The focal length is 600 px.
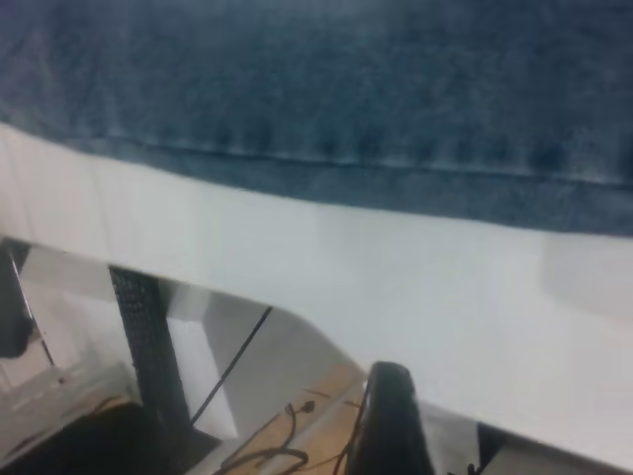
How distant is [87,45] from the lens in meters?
0.269

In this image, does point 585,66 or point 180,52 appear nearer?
point 585,66

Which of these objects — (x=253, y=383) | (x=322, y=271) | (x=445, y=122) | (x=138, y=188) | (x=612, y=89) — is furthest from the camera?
(x=253, y=383)

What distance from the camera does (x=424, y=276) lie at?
0.197 m

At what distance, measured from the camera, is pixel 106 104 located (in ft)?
0.914

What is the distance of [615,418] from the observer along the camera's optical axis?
17.3cm

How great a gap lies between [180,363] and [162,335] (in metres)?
0.063

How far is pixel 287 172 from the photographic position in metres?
0.218

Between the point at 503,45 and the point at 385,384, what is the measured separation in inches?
3.60

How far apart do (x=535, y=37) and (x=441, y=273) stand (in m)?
0.077

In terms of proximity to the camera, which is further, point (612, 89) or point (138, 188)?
point (138, 188)

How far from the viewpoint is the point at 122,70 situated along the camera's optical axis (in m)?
0.260

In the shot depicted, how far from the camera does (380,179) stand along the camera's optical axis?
7.53 inches

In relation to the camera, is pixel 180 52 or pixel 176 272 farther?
pixel 176 272

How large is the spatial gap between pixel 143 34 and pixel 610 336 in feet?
0.652

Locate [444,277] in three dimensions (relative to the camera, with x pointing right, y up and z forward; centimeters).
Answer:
(4.2, -1.1, 19.2)

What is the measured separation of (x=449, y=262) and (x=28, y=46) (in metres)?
0.239

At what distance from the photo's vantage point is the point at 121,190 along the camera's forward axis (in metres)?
0.303

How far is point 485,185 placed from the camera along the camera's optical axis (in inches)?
6.59

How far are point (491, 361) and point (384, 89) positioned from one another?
9.2cm

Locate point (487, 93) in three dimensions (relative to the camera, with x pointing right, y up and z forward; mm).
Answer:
(46, 39, 158)

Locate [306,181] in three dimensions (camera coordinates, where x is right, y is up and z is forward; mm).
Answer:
(-2, 22, 214)

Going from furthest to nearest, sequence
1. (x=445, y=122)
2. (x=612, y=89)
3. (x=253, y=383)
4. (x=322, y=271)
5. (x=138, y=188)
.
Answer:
(x=253, y=383) → (x=138, y=188) → (x=322, y=271) → (x=445, y=122) → (x=612, y=89)
